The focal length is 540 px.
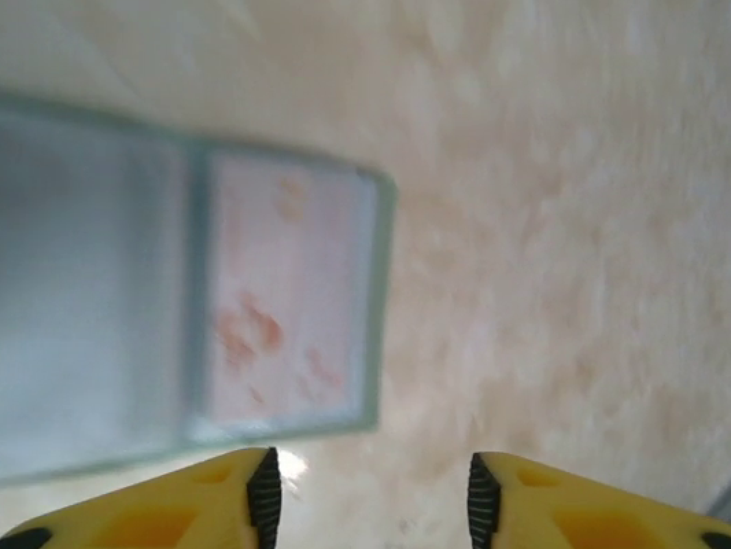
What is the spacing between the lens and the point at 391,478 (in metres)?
0.237

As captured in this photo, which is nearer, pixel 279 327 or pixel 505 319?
pixel 279 327

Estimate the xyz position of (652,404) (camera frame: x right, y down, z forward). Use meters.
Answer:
(0.208, 0.094, 0.386)

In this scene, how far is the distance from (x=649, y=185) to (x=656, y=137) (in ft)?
0.118

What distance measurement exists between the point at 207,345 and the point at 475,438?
0.150 m

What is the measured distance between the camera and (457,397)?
0.261 m

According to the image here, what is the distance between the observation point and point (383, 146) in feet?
0.749

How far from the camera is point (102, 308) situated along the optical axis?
0.539 feet

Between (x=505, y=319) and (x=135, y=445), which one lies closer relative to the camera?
(x=135, y=445)

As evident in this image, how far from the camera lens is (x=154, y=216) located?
0.567 feet

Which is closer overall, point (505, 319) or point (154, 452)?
point (154, 452)

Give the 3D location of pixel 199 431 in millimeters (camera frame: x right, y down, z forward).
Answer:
(-57, 54, 184)

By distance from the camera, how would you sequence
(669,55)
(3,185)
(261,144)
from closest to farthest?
(3,185)
(261,144)
(669,55)

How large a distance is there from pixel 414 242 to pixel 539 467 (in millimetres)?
166

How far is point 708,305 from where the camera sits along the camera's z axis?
1.447 feet

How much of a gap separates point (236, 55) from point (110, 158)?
57mm

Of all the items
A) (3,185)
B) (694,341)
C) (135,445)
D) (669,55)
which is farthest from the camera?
(694,341)

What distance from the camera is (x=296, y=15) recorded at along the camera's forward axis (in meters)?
0.202

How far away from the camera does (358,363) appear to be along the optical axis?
0.734ft

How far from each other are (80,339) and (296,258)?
0.078m

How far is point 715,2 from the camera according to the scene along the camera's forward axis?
1.416ft

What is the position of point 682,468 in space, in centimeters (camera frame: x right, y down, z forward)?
(25.2, 15.4, 42.1)

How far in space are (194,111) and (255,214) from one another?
1.57 inches
